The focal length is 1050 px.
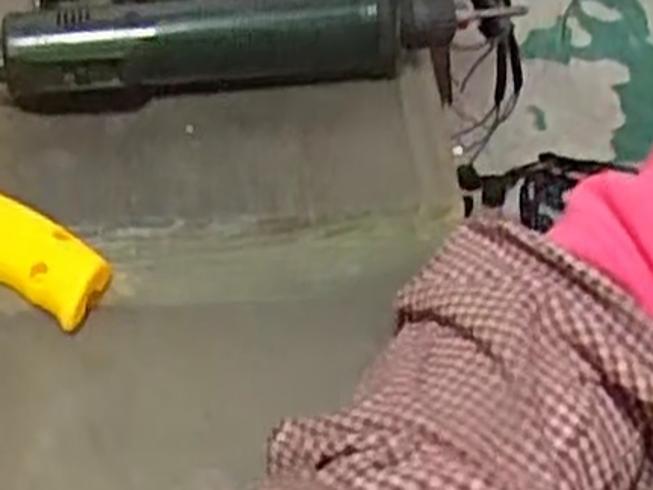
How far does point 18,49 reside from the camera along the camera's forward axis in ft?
1.526

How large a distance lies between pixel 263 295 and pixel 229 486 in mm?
85

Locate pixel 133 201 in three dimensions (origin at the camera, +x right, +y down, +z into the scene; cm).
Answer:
(-8.4, -1.9, 45.2)

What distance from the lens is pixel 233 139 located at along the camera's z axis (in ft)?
1.576

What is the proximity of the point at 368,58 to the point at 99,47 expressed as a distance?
0.127m

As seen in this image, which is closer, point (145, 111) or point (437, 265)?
point (437, 265)

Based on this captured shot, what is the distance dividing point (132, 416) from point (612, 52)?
1.388m

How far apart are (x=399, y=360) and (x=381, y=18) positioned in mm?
193

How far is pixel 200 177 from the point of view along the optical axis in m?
0.468

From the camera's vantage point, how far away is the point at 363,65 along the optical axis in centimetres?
50.1

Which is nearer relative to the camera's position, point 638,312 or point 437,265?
point 638,312

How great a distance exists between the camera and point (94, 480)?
1.236 feet

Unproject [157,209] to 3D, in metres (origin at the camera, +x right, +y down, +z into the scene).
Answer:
(-0.073, -0.015, 0.449)

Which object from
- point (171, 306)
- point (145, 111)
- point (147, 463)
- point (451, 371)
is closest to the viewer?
point (451, 371)

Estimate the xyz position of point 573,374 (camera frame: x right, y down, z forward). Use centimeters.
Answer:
(7.7, 4.0, 33.9)

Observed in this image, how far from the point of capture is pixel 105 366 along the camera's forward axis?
1.326 feet

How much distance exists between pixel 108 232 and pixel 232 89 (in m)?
0.099

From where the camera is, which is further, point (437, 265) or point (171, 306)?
point (171, 306)

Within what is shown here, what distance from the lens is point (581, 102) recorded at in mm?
1592

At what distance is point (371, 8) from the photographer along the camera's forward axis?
486mm

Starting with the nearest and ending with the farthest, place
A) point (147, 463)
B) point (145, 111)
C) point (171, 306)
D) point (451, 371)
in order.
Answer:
point (451, 371), point (147, 463), point (171, 306), point (145, 111)

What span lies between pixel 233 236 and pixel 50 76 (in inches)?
4.60

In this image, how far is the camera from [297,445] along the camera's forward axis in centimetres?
32.7
